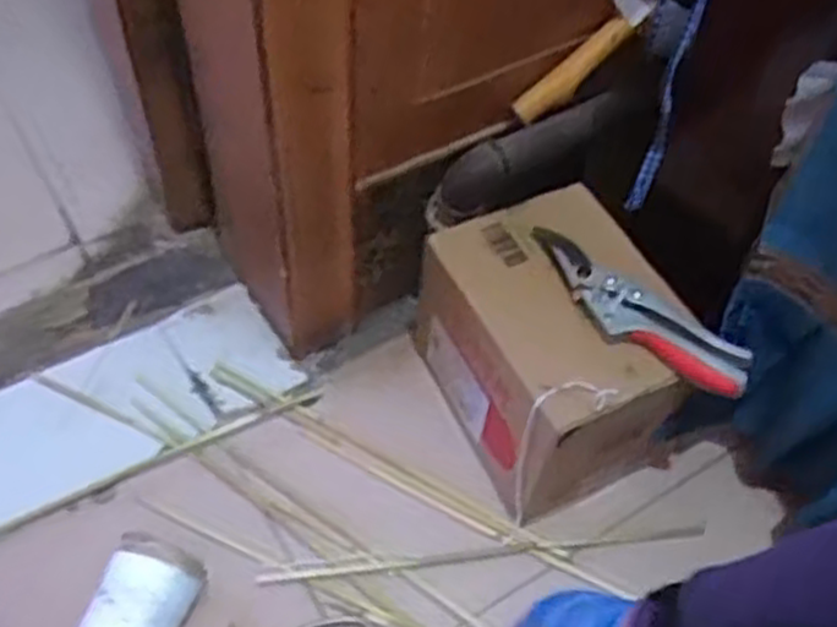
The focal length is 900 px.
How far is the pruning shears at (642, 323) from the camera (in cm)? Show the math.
Edge pixels: (532, 233), (749, 368)
Physical size across the line of sight ≈ 19.1 cm
Apparent size = sqrt((749 - 532)^2 + (368 - 233)^2) = 256 px
Distance from the camera = focal length * physical size / apparent size = 900 * 19.1 / 256 = 67.1 cm
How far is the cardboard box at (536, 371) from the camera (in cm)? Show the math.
Edge pixels: (497, 211), (621, 478)
Physical size across the line of sight ≈ 24.6 cm
Apparent size = sqrt((621 - 497)^2 + (478 - 211)^2) = 294 px
Distance from the camera = focal length * physical size / apparent size = 900 * 24.6 / 294 = 75.3 cm
